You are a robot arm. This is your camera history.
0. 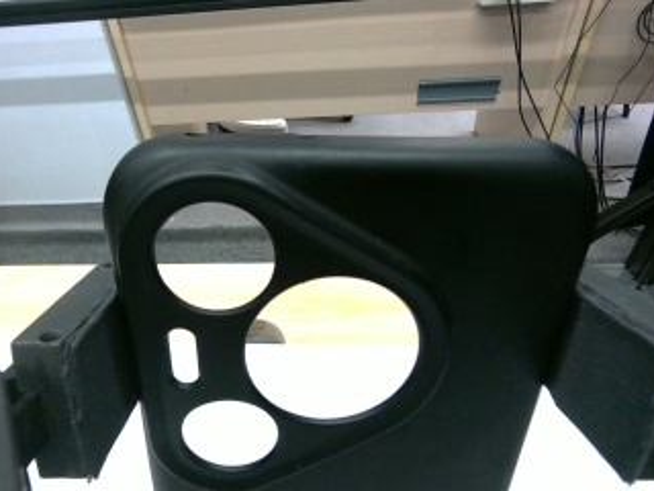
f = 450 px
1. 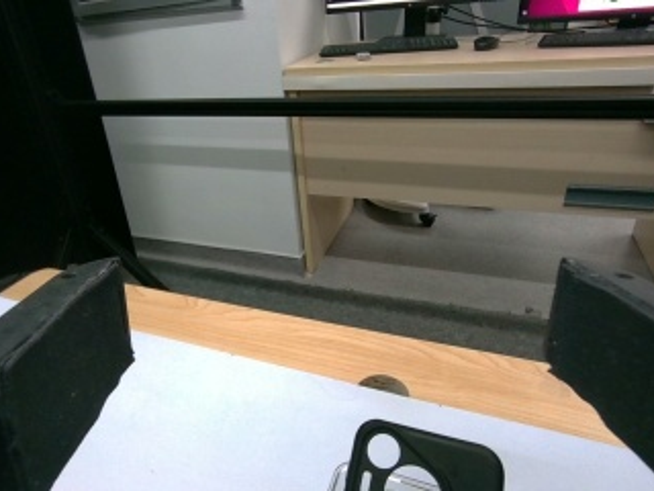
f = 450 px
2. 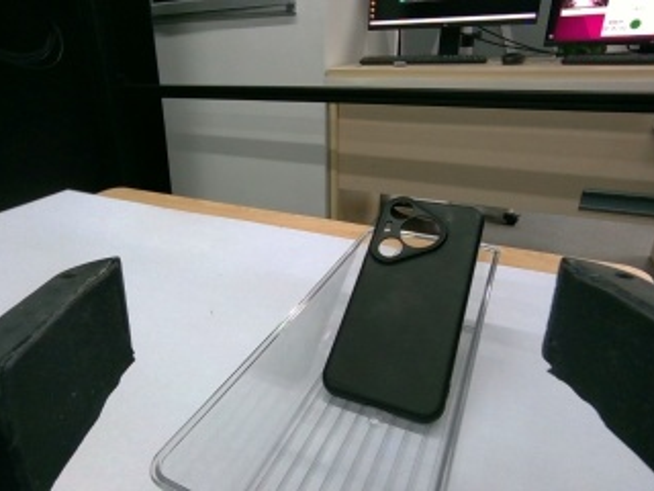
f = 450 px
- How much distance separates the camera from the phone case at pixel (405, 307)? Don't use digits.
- thirty centimetres
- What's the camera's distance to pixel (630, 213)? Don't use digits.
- one hundred thirty-four centimetres
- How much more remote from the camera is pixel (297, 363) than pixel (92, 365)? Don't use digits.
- nineteen centimetres
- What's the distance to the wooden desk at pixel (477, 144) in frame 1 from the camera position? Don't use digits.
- one hundred twenty-nine centimetres
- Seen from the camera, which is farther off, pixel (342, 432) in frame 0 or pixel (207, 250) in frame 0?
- pixel (207, 250) in frame 0
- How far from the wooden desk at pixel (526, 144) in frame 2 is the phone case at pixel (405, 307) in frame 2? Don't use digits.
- one hundred twenty-five centimetres
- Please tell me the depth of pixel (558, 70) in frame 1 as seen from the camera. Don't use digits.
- one hundred ten centimetres
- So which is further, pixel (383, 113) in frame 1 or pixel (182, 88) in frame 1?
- pixel (182, 88) in frame 1
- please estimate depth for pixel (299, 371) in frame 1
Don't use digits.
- forty-two centimetres
